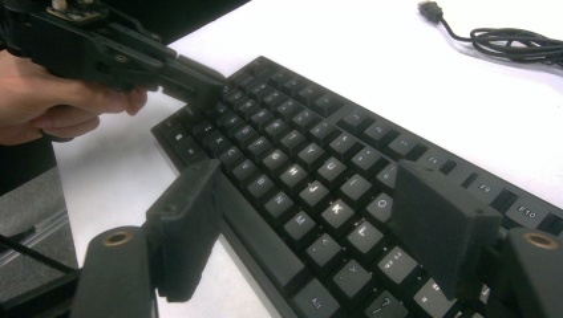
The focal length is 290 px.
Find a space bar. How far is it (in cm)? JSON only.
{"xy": [282, 266], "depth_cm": 14.4}
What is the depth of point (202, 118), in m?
0.238
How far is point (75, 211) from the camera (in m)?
0.231
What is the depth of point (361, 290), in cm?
12.8
